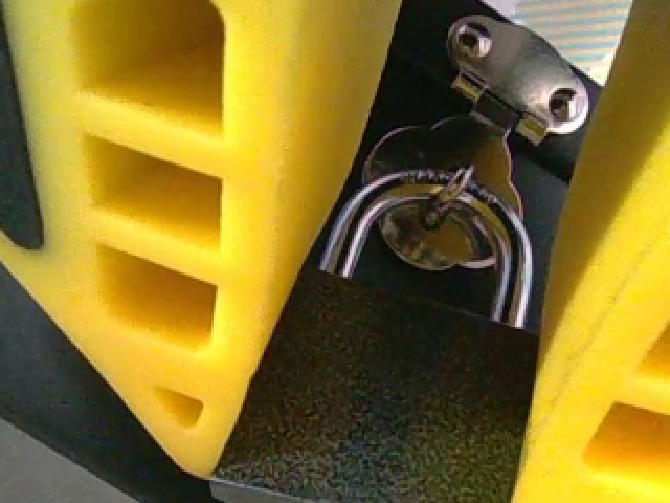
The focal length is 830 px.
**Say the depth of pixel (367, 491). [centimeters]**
8.3cm.

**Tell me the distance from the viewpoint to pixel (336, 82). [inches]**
2.6in.

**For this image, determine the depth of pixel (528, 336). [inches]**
3.6in.

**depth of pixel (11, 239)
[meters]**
0.067m.

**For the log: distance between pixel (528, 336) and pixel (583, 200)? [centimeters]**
2.4cm.

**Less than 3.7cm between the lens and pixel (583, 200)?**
No.

